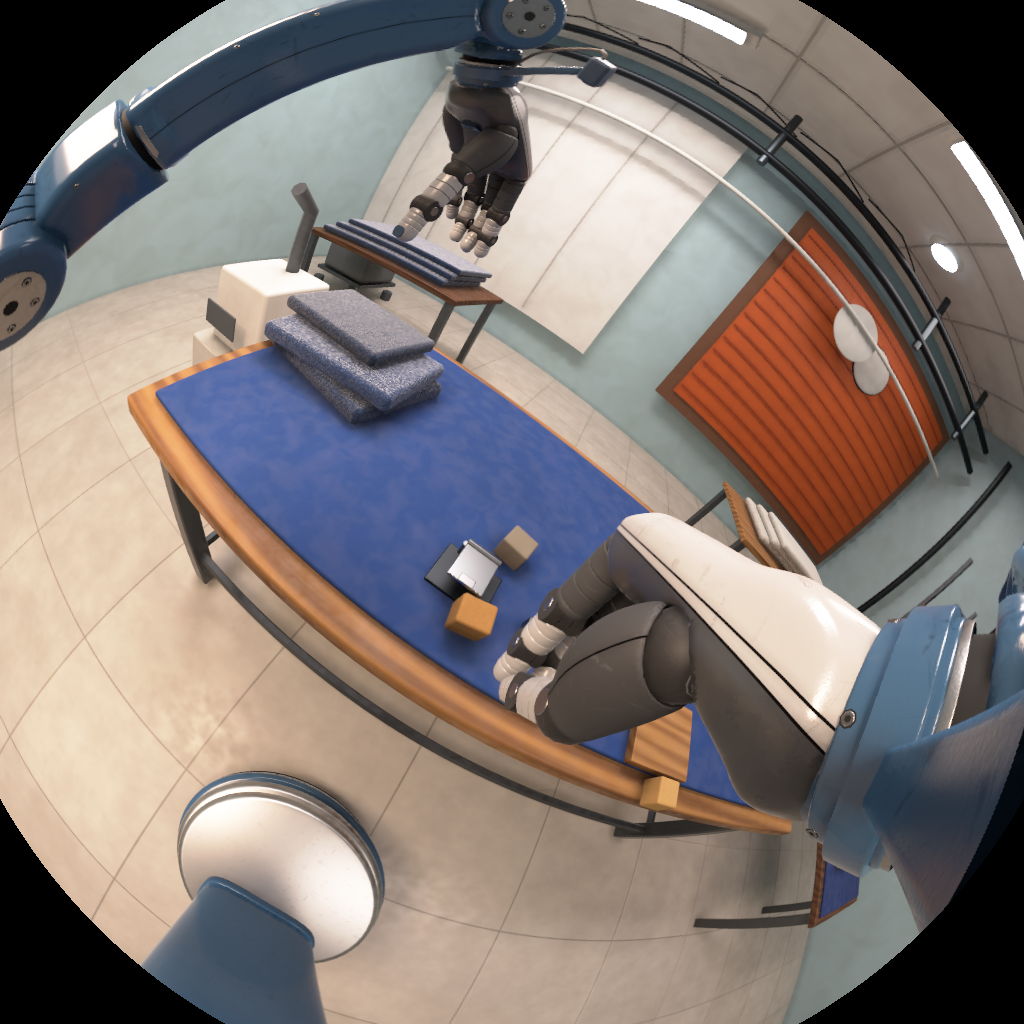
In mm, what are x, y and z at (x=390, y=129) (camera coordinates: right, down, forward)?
(-1509, -4750, 2326)

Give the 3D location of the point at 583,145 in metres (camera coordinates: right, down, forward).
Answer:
(0.772, -3.959, 2.286)

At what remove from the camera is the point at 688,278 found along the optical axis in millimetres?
2929

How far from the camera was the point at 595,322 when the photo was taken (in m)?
3.473

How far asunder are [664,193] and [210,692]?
16.248 feet

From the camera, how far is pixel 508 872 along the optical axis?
2.677 feet

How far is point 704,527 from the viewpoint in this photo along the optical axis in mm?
3768

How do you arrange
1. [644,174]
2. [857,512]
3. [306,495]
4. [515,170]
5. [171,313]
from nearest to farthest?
[515,170] < [306,495] < [171,313] < [644,174] < [857,512]

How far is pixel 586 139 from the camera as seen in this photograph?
2228mm

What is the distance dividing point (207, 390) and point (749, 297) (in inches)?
169.61

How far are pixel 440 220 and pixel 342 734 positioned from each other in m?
4.916

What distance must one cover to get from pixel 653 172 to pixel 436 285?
286.0 cm

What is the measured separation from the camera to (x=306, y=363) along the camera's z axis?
691 millimetres

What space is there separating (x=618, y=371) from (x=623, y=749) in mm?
4027

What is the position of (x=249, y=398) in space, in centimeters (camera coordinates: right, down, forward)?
(-56.5, -24.4, 58.8)

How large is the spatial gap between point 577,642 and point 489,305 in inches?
119.27

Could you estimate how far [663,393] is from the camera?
3.616 m

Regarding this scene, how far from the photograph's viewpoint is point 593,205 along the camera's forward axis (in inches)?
106.36

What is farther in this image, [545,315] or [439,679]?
[545,315]

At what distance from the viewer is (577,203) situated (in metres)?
2.744

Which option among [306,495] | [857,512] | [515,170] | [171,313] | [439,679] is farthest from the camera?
[857,512]

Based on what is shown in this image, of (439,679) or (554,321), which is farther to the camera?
(554,321)

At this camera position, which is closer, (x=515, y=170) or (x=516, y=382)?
(x=515, y=170)
